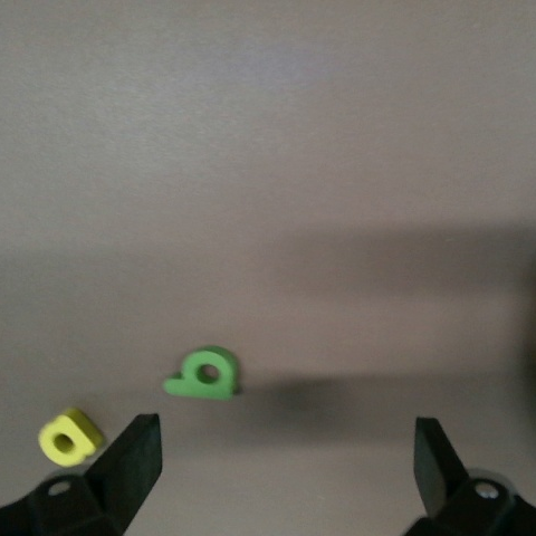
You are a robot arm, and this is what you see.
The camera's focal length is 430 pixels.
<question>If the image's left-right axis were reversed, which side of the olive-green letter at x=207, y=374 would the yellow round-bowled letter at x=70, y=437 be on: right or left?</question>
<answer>Right.</answer>
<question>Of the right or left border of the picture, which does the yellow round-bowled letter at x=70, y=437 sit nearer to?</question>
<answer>Left.</answer>
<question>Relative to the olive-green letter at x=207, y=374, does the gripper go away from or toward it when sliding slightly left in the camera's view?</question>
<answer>Toward.</answer>
